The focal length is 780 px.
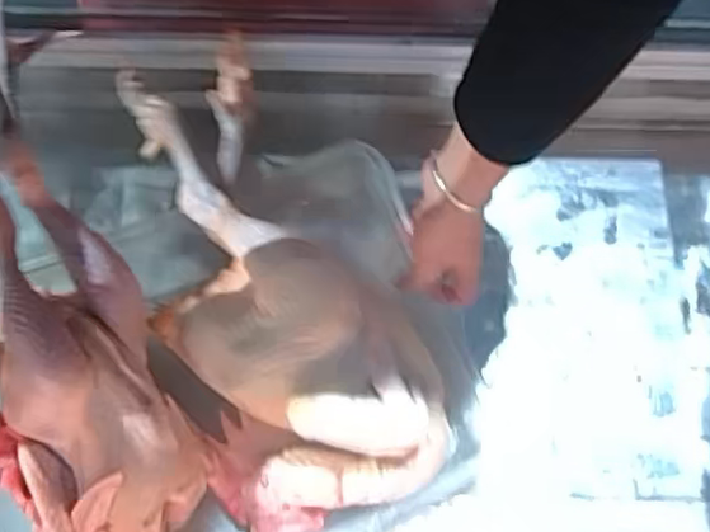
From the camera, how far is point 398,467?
58.9 centimetres

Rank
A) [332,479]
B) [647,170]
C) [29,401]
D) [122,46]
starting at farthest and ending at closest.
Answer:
[647,170]
[122,46]
[332,479]
[29,401]

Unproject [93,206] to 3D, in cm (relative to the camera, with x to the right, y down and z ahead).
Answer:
(-25.0, -5.7, 74.5)

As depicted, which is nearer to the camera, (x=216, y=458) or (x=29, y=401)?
(x=29, y=401)

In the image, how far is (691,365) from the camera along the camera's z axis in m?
0.705

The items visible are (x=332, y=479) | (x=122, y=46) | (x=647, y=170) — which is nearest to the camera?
(x=332, y=479)

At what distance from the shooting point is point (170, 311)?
0.626 m

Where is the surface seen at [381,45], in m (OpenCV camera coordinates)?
(0.023, -0.193, 0.684)

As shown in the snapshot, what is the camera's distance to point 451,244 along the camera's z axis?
1.938ft

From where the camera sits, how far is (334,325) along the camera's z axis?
1.880ft

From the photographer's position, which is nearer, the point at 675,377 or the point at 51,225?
the point at 51,225

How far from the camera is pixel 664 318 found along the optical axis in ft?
2.376

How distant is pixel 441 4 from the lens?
0.664 m

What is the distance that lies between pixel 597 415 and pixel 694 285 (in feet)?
0.522

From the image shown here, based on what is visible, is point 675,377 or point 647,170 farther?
point 647,170

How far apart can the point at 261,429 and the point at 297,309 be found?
12.7cm

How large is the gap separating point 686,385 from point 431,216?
29.7 cm

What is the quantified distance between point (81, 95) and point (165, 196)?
0.150 m

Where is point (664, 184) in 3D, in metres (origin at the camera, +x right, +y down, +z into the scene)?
(0.302, -0.079, 0.769)

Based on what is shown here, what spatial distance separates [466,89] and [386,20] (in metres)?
0.187

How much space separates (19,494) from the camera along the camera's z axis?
59.1 cm

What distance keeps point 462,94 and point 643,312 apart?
12.47 inches

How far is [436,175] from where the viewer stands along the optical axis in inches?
22.66
